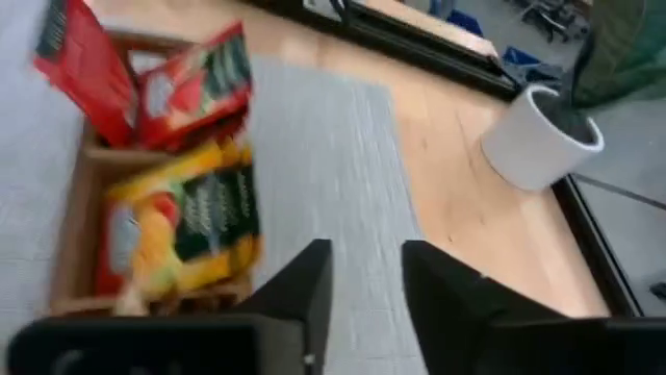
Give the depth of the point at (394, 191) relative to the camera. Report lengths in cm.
29.9 centimeters
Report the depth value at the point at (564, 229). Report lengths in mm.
361 millimeters
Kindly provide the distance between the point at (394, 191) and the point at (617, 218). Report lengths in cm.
266.0 centimeters
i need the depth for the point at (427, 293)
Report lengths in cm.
8.3 centimeters
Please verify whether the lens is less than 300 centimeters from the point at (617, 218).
yes
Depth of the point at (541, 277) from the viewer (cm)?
30.7 centimeters
